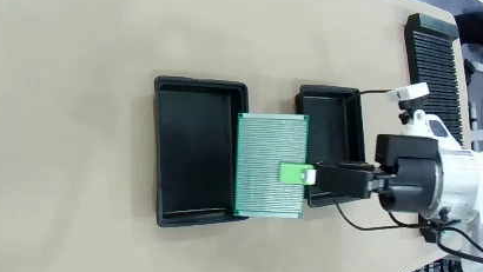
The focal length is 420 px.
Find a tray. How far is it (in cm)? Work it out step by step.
Position in the image: (197, 112)
Opposite edges: (201, 81), (203, 224)
Apparent size = √((203 - 201)² + (224 - 81)²) = 143 px
Physical size ≈ 18.9 cm
Depth = focal length · physical size / apparent size = 420 · 18.9 / 143 = 55.5 cm
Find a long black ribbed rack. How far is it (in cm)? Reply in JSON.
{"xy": [430, 38], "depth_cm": 80.0}
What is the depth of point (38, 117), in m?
0.49
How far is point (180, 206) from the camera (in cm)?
57.0
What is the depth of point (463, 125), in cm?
89.2
